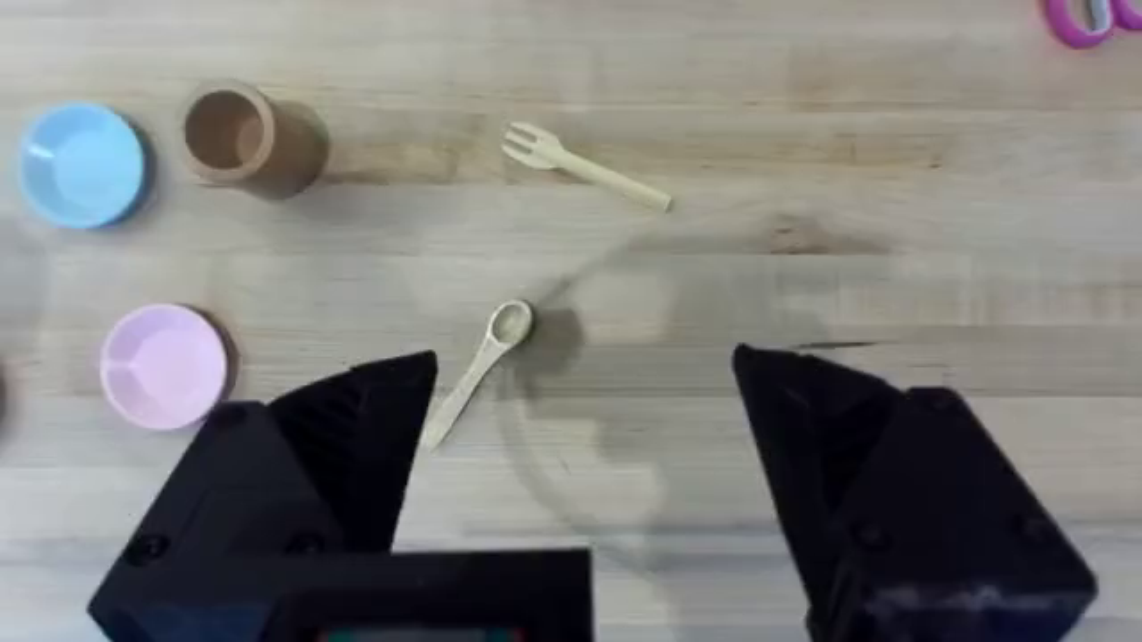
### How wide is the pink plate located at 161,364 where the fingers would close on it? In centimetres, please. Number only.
8.5

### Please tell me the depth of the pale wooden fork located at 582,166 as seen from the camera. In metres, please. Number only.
0.413

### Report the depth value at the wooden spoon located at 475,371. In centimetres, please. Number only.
41.5

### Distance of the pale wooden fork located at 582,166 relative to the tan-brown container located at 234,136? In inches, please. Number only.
8.5

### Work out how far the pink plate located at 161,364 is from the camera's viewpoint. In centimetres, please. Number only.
41.4

